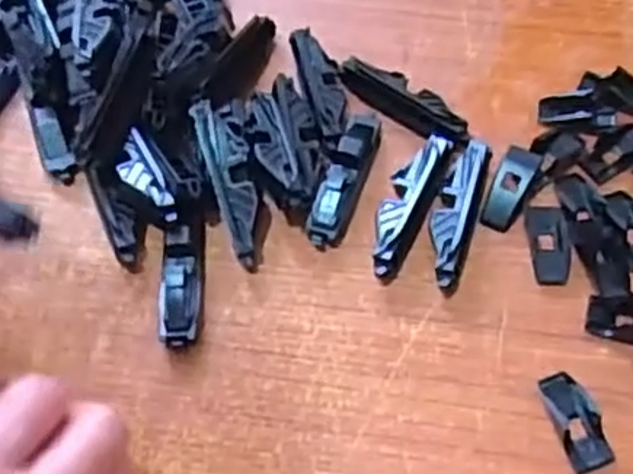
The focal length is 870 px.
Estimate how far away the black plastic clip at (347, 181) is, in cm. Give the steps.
Opposite edges: (368, 112), (319, 250)
Physical span ≈ 7.3 cm
Apparent span = √((368 - 319)² + (250 - 112)²) = 146 px
Depth = focal length · physical span / apparent span = 870 · 7.3 / 146 = 43.5 cm
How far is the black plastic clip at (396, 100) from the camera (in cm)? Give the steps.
Opposite edges: (339, 64), (469, 138)
Physical span ≈ 8.0 cm
Apparent span = √((469 - 339)² + (138 - 64)²) = 150 px
Depth = focal length · physical span / apparent span = 870 · 8.0 / 150 = 46.4 cm
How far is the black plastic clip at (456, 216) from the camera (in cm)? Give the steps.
Opposite edges: (478, 139), (438, 287)
Physical span ≈ 7.5 cm
Apparent span = √((478 - 438)² + (287 - 139)²) = 153 px
Depth = focal length · physical span / apparent span = 870 · 7.5 / 153 = 42.6 cm
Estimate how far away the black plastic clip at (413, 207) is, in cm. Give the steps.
Opposite edges: (441, 135), (377, 279)
Physical span ≈ 7.7 cm
Apparent span = √((441 - 377)² + (279 - 135)²) = 158 px
Depth = focal length · physical span / apparent span = 870 · 7.7 / 158 = 42.4 cm
